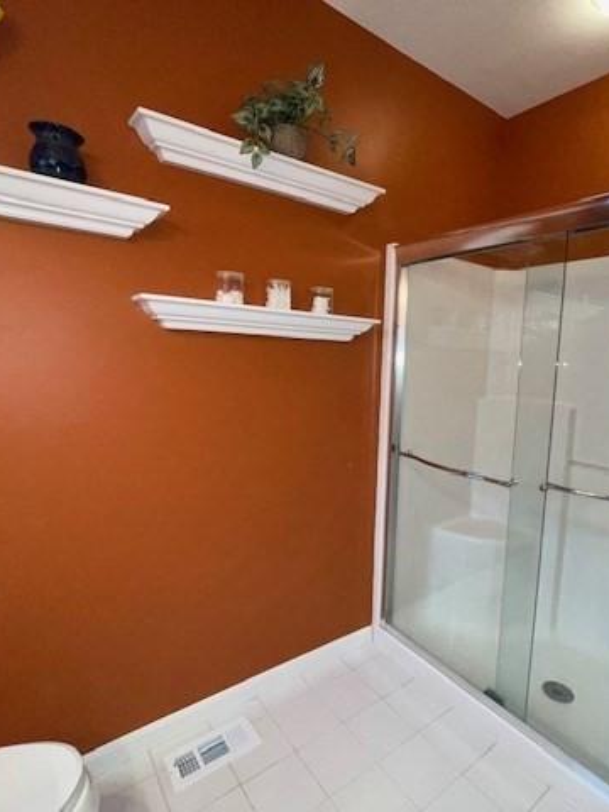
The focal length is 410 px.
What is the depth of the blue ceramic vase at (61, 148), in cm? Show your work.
Endpoints: (58, 122), (58, 178)
Real size: about 12.7 cm
Size in the image = 178 - 122 = 56 px
Distance from the camera = focal length * real size / size in the image = 410 * 12.7 / 56 = 93.0 cm
